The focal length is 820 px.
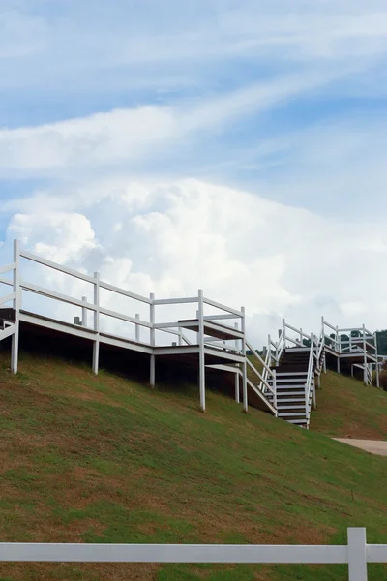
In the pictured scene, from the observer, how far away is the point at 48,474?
13.3 meters

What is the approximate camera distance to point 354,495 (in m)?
19.7

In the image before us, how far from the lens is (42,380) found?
18141 mm

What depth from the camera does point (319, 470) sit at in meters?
21.5

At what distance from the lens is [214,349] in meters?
24.5

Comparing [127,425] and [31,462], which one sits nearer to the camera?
[31,462]

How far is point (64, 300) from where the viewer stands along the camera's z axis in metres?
20.0

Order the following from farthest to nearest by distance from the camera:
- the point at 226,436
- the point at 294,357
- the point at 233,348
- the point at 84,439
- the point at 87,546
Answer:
the point at 294,357, the point at 233,348, the point at 226,436, the point at 84,439, the point at 87,546

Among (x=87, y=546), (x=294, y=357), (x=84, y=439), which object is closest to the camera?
(x=87, y=546)

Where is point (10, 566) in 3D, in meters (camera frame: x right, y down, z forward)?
(-2.23, 3.35, 9.97)

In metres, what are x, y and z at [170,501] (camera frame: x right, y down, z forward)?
(-0.38, 3.54, 13.81)

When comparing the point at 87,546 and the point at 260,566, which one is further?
the point at 260,566

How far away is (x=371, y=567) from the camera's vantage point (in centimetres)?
1360

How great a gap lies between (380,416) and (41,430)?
2611 cm

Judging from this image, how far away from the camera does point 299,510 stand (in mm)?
15812

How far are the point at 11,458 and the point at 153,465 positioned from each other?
9.86 feet

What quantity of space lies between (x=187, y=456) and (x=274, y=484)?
2048mm

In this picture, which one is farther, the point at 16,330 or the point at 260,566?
the point at 16,330

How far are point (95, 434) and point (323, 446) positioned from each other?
1076 cm

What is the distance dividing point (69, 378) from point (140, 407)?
1869 mm

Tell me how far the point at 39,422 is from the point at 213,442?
5.55 m

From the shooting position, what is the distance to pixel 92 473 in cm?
1393

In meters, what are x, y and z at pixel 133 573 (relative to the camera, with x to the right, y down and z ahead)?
(-0.78, 3.66, 10.61)
